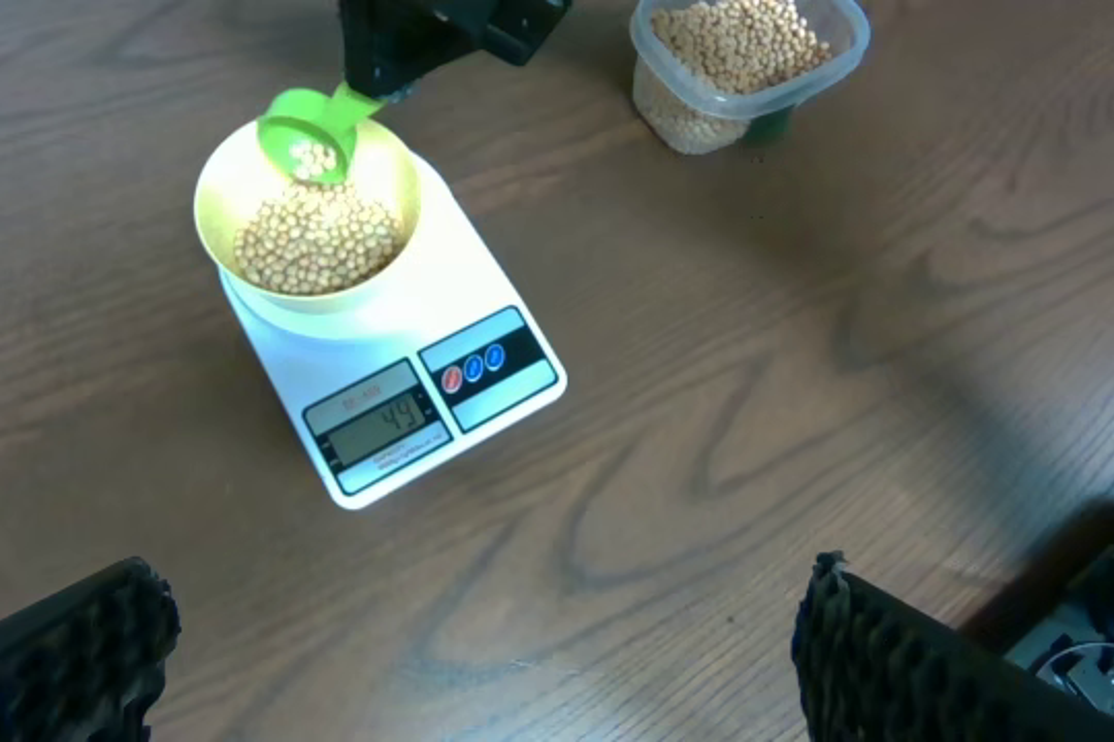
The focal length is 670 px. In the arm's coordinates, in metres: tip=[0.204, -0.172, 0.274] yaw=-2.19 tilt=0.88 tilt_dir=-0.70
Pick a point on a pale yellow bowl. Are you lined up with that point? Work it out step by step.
Pale yellow bowl: at (242, 182)
Going straight down, the gripper lands at: (436, 651)
Error right in the picture ≈ -0.119 m
Error up in the picture ≈ 0.242 m
Picture right, in the arm's axes = (cos(yaw), sin(yaw)) = (cos(-2.19), sin(-2.19)) = (-0.580, -0.814)
Picture up, in the arm's axes = (-sin(yaw), cos(yaw)) = (0.814, -0.580)
Move = error right × picture right + error up × picture up = -0.119 × (-0.580, -0.814) + 0.242 × (0.814, -0.580) = (0.266, -0.043) m
New position = tip + move = (0.204, -0.172) + (0.266, -0.043) = (0.470, -0.215) m
Distance to move = √(0.266² + (-0.043)²) = 0.269 m
Lined up (within 0.02 m)? 0.269 ≥ 0.02, so no
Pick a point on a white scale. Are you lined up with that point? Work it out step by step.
White scale: at (411, 374)
Going straight down, the gripper lands at: (436, 651)
Error right in the picture ≈ -0.020 m
Error up in the picture ≈ 0.145 m
Picture right, in the arm's axes = (cos(yaw), sin(yaw)) = (cos(-2.19), sin(-2.19)) = (-0.580, -0.814)
Picture up, in the arm's axes = (-sin(yaw), cos(yaw)) = (0.814, -0.580)
Move = error right × picture right + error up × picture up = -0.020 × (-0.580, -0.814) + 0.145 × (0.814, -0.580) = (0.130, -0.068) m
New position = tip + move = (0.204, -0.172) + (0.130, -0.068) = (0.334, -0.240) m
Distance to move = √(0.130² + (-0.068)²) = 0.147 m
Lined up (within 0.02 m)? 0.147 ≥ 0.02, so no
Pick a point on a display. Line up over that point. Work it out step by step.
Display: at (392, 419)
Going straight down, the gripper lands at: (436, 651)
Error right in the picture ≈ -0.029 m
Error up in the picture ≈ 0.120 m
Picture right, in the arm's axes = (cos(yaw), sin(yaw)) = (cos(-2.19), sin(-2.19)) = (-0.580, -0.814)
Picture up, in the arm's axes = (-sin(yaw), cos(yaw)) = (0.814, -0.580)
Move = error right × picture right + error up × picture up = -0.029 × (-0.580, -0.814) + 0.120 × (0.814, -0.580) = (0.114, -0.046) m
New position = tip + move = (0.204, -0.172) + (0.114, -0.046) = (0.318, -0.218) m
Distance to move = √(0.114² + (-0.046)²) = 0.123 m
Lined up before moving (within 0.02 m)? 0.123 ≥ 0.02, so no
